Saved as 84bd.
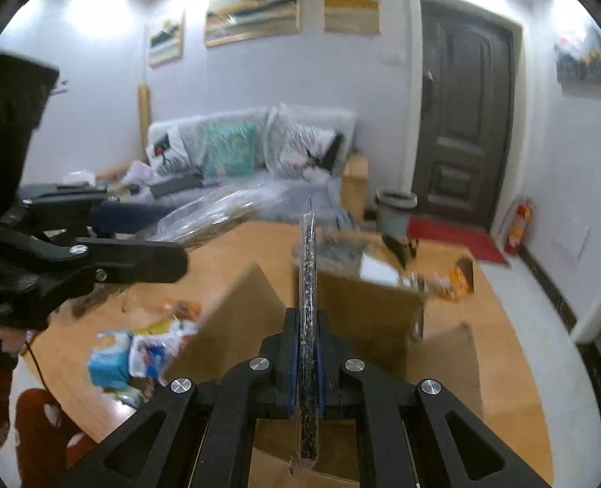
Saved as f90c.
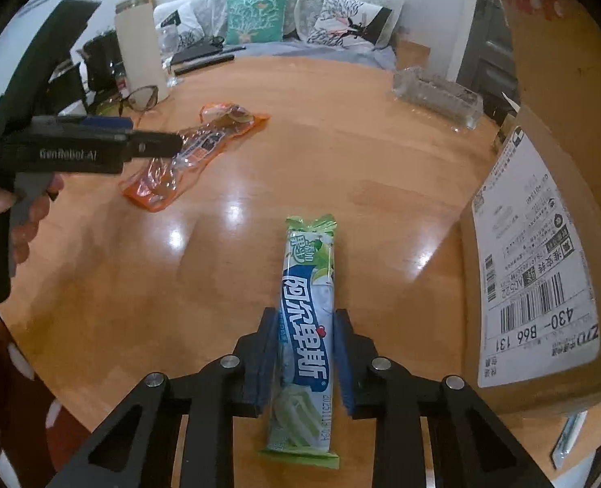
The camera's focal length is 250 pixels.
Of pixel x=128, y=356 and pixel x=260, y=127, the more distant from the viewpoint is pixel x=260, y=127.
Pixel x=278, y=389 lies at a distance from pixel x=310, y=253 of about 0.08 m.
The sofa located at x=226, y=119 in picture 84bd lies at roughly 1.67 m from the camera.
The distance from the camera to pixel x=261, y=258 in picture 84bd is 0.60 m.
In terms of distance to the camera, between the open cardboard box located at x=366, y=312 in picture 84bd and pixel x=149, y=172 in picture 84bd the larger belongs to pixel x=149, y=172 in picture 84bd.
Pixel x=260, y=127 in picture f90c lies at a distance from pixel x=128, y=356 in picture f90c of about 0.25 m.
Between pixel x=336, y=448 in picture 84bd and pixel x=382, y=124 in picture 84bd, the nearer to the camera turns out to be pixel x=336, y=448 in picture 84bd.
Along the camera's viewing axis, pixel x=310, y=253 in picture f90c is 0.14 m out.
